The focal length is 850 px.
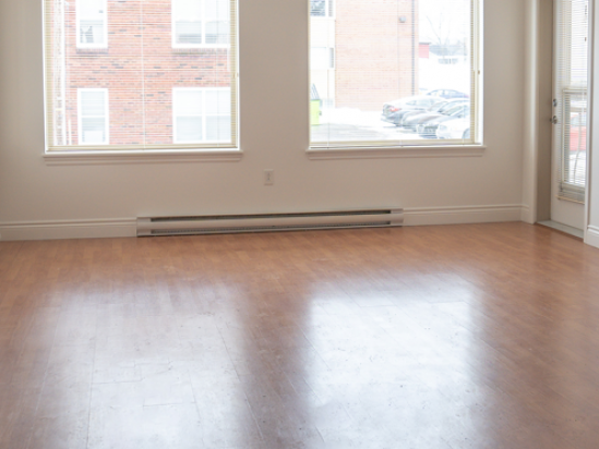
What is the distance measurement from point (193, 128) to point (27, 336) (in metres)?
3.05

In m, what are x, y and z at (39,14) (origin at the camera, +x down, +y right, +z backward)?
(-1.57, -1.93, -6.38)

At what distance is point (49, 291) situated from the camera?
16.1 ft

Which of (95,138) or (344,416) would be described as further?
(95,138)

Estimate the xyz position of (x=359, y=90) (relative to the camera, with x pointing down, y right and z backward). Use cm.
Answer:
(-110, 49, -692)

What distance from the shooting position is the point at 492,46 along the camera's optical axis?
23.0ft

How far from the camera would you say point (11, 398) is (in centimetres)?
321

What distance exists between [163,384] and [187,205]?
3521 mm

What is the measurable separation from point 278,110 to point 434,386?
12.8ft

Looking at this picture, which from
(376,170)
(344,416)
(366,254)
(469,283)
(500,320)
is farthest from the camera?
(376,170)

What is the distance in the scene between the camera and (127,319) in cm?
427

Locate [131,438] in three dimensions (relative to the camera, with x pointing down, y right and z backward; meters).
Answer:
(0.69, -0.54, -2.82)

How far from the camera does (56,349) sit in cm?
381

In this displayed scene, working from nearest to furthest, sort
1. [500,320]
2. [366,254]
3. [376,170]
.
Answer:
[500,320], [366,254], [376,170]

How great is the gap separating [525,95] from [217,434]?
200 inches

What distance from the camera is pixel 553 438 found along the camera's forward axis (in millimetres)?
2734

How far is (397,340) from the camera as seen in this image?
384 cm

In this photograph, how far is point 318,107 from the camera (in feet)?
22.5

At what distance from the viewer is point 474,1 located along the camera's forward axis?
7.00 m

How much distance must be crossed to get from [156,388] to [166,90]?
3805 millimetres

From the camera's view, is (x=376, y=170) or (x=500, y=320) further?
(x=376, y=170)

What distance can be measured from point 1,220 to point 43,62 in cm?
123
